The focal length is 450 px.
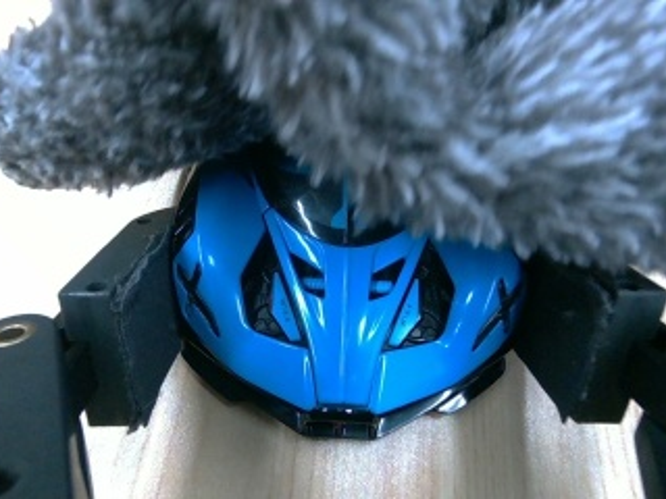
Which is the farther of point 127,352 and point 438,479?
point 438,479

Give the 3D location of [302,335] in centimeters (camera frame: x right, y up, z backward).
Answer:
(-0.5, -1.4, -7.2)

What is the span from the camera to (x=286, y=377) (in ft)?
0.236

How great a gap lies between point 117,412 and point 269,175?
0.044 meters

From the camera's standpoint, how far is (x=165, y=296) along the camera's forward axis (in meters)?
0.072

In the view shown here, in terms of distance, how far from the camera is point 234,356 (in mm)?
73

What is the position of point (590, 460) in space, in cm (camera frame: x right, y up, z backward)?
(5.1, -4.2, -9.2)

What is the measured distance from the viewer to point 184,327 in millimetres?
77

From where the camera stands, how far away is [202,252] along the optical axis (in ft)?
0.247

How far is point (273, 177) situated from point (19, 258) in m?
0.072

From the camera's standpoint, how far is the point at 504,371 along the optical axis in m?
0.099

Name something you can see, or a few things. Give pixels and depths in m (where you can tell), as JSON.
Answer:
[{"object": "glossy blue toy car", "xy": [342, 312], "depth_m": 0.073}, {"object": "grey fluffy cloth", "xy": [450, 115]}]

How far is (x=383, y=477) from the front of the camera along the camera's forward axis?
0.089m

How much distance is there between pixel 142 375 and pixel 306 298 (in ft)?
0.089

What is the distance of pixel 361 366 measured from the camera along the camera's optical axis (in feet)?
0.236

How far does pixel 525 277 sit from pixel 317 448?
5.2 cm

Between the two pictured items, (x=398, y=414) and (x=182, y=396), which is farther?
(x=182, y=396)

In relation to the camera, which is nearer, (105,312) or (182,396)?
(105,312)
